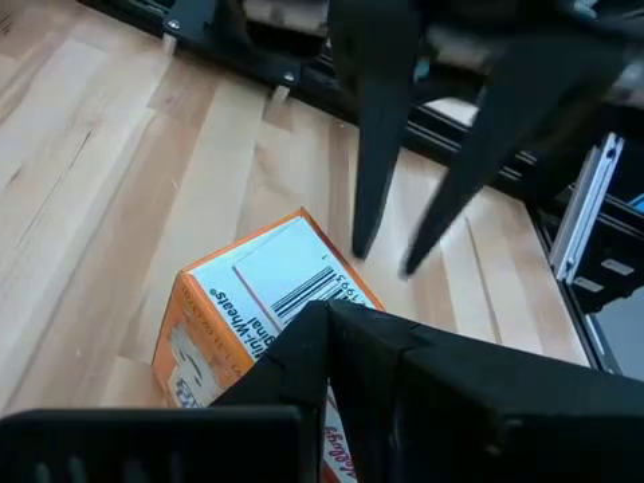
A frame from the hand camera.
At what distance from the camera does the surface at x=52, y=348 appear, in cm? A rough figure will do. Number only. 19
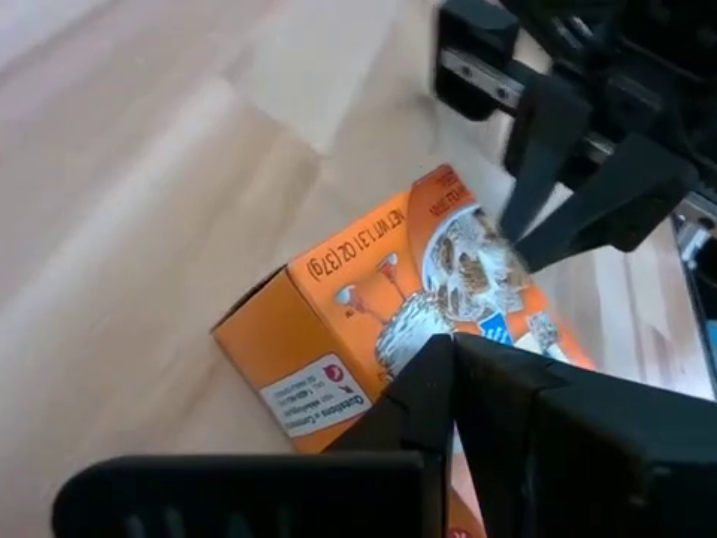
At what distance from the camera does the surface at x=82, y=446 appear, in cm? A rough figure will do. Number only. 10
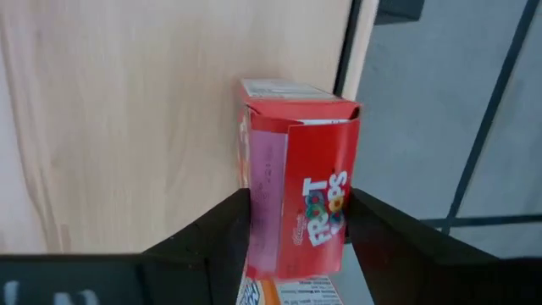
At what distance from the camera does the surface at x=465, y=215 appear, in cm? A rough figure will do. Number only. 155
